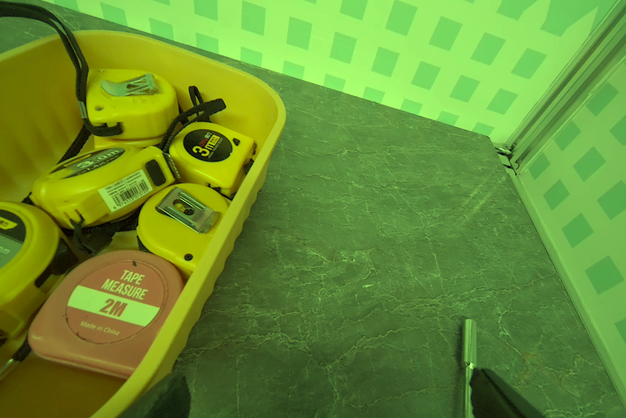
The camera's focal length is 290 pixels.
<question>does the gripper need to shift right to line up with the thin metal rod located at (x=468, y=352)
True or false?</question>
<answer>true</answer>
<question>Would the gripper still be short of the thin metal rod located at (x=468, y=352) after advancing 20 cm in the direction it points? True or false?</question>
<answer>false</answer>
